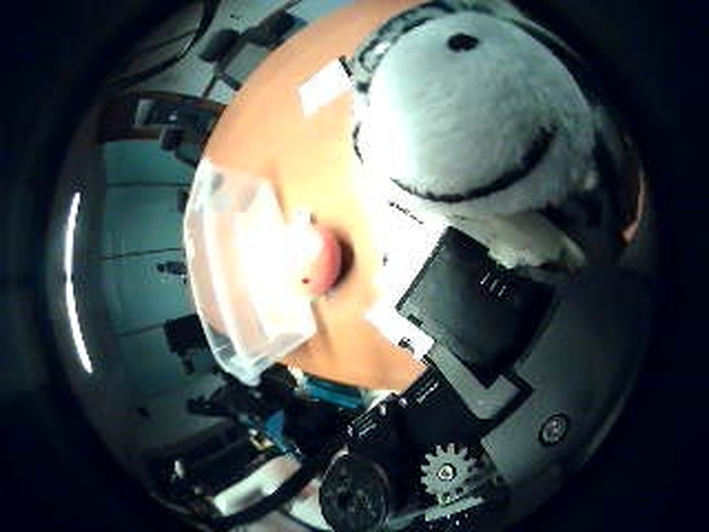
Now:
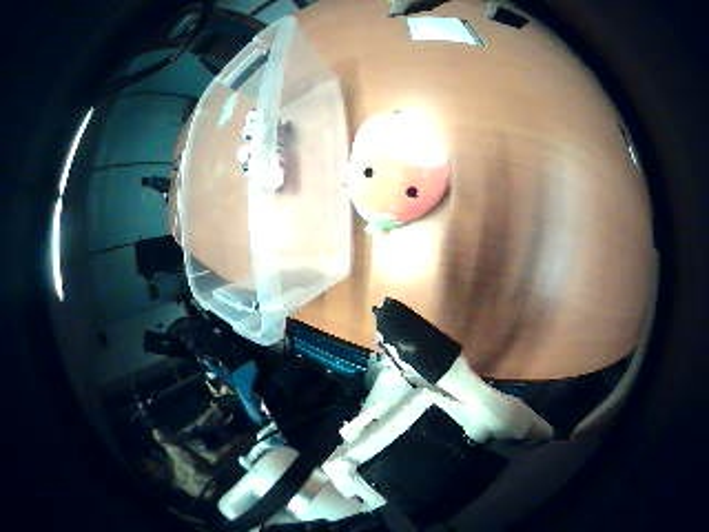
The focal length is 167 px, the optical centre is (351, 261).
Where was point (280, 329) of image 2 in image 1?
[256, 376]
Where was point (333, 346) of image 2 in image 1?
[335, 388]
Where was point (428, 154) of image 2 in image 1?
[304, 255]
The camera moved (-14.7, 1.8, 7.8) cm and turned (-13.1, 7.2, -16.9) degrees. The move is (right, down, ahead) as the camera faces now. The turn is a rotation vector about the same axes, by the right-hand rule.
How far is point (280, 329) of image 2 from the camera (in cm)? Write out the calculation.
In image 1: (256, 376)
Lens distortion: too large to triangulate
Depth ≈ 13.0 cm
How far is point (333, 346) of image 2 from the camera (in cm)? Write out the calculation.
In image 1: (335, 388)
Lens distortion: too large to triangulate
Depth ≈ 39.1 cm
